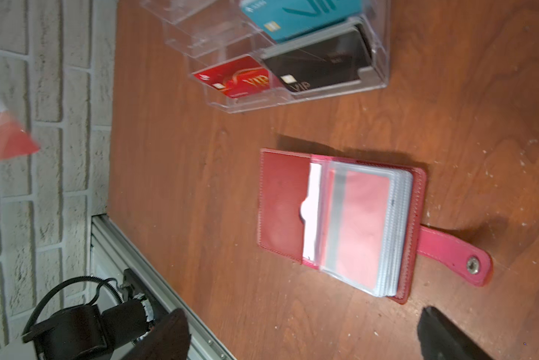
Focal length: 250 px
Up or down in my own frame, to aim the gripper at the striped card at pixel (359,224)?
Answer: Down.
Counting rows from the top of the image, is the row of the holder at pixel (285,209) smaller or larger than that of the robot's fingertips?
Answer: Smaller.
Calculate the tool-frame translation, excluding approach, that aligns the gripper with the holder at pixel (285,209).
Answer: 1.7 centimeters left; 5.2 centimeters down.
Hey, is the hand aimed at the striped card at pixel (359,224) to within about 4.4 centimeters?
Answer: No.
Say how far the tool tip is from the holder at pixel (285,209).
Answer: 16.1 centimeters.
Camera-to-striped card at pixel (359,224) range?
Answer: 20.6 centimeters.
